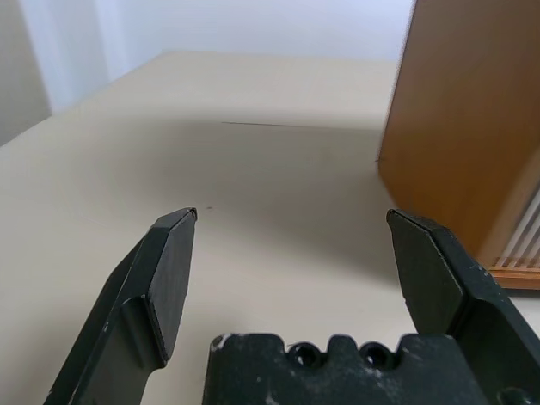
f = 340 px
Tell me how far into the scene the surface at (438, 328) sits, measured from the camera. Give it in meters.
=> Approx. 0.08 m.
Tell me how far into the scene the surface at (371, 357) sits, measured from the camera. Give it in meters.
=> Approx. 0.06 m.
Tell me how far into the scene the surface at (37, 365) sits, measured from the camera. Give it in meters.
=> Approx. 0.14 m.
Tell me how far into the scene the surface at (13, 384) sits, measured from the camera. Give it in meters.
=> Approx. 0.13 m.
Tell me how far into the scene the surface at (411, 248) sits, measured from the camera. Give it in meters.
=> Approx. 0.09 m.
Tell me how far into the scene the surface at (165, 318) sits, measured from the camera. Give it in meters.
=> Approx. 0.08 m.
